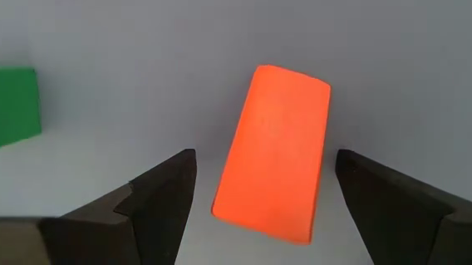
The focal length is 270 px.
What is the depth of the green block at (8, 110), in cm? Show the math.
Actual span ≈ 3.0 cm
Edges: (8, 65), (8, 143)
Apparent span = 143 − 65 = 78 px
Distance from the camera = focal length × actual span / apparent span = 270 × 3.0 / 78 = 10.4 cm
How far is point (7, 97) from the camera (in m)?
0.102
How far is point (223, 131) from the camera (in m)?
0.110
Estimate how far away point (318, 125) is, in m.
0.085
